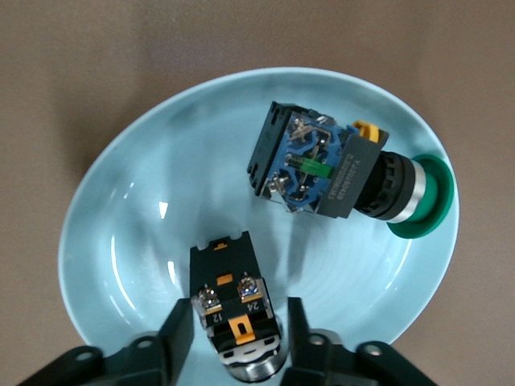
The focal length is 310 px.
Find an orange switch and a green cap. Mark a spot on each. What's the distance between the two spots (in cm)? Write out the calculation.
Orange switch: pixel (244, 331), depth ≈ 12.7 cm
Green cap: pixel (437, 198), depth ≈ 12.7 cm
Difference in the image plane ≈ 9.6 cm
Depth difference = 12.7 − 12.7 = 0.0 cm
Distance = √(difference in the image plane² + depth difference²) = √(9.6² + 0.0²) = 9.6 cm
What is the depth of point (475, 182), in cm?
17.1
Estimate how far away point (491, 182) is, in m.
0.173
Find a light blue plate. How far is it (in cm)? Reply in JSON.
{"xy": [121, 241], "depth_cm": 14.3}
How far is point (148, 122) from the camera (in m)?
0.106
